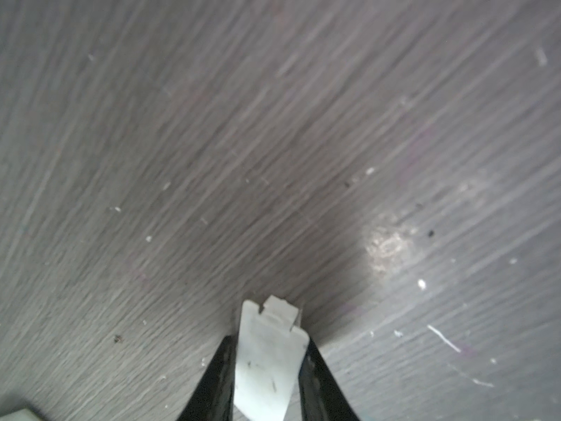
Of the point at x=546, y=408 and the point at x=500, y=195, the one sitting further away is the point at x=546, y=408.
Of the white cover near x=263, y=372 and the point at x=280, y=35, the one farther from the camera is the white cover near x=263, y=372.
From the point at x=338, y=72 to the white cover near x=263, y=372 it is 102 mm.
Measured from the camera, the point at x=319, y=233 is 79 mm away.
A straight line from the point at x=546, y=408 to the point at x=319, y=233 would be 111 mm long.
